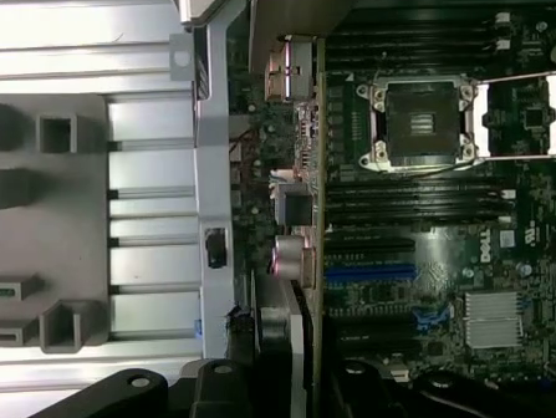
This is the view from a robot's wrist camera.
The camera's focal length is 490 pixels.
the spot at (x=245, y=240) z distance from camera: 15 in
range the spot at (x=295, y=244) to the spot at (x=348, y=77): 10 in
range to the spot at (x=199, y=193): 9 in
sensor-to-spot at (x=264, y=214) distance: 15 in
